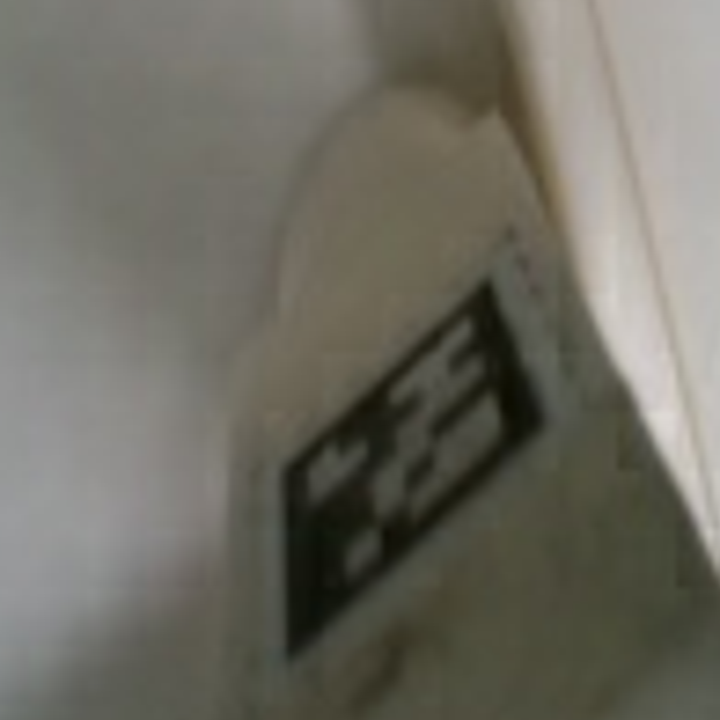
Along the camera's viewing axis, the point at x=91, y=47 is 0.142 m out.
Along the camera's viewing axis, the point at x=99, y=297 is 0.148 m out.
Weighing the point at x=540, y=143 against the point at x=209, y=473 for camera distance, the nearer is the point at x=540, y=143.
The range from the camera to the point at x=569, y=180 is 0.121 m.
